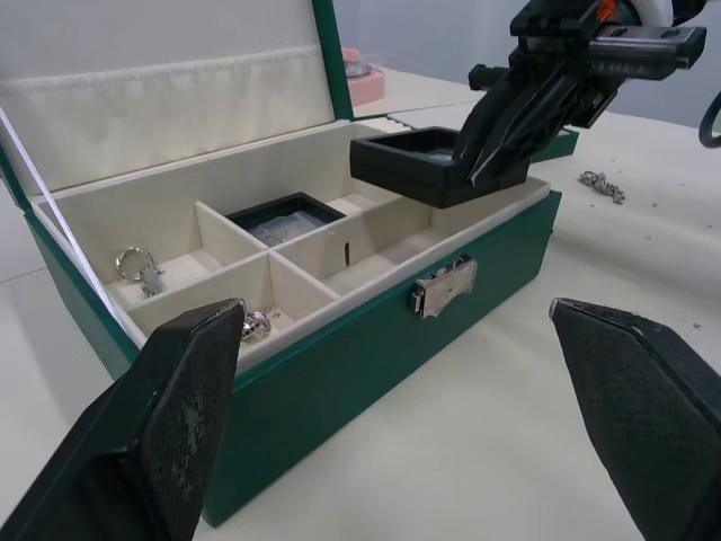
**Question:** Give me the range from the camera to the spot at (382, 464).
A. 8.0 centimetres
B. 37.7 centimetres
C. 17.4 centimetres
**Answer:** C.

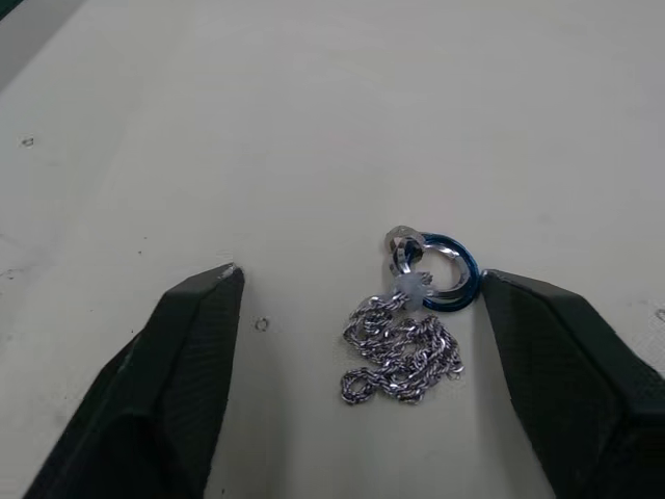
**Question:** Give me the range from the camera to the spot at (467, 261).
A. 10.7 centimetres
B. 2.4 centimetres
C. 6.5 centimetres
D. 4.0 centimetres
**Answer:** A.

